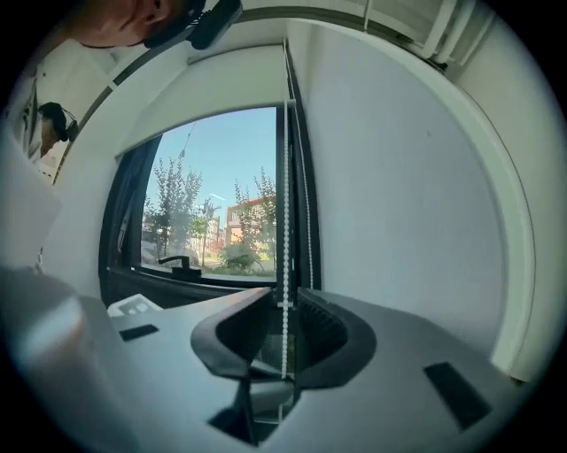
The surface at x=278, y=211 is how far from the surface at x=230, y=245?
Taking depth into account, the surface at x=230, y=245 and the surface at x=278, y=211 are 19.8 centimeters apart.
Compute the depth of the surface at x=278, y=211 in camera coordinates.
From where the picture was taken, the surface at x=278, y=211 is about 29.2 centimeters away.
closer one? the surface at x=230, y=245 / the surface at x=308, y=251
Between the surface at x=308, y=251 and the surface at x=230, y=245, the nearer to the camera turns out to be the surface at x=308, y=251.
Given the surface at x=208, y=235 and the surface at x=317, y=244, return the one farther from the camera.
In this photo, of the surface at x=208, y=235 and the surface at x=317, y=244, the more distant one is the surface at x=208, y=235.
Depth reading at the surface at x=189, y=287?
In camera coordinates, the surface at x=189, y=287 has a depth of 26.3 centimeters.
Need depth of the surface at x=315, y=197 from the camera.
The camera depth at the surface at x=315, y=197 is 25.1 centimeters.
